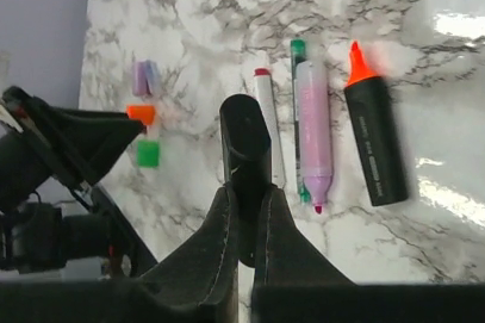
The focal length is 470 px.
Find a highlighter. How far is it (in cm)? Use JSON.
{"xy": [368, 98], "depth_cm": 27.0}
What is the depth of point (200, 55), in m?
0.466
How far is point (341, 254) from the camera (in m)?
0.309
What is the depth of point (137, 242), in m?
0.602
